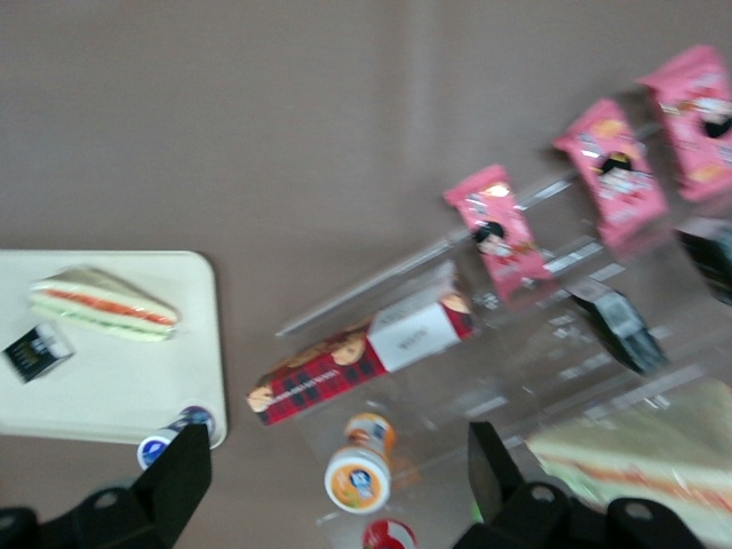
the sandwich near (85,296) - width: 2.9 inches
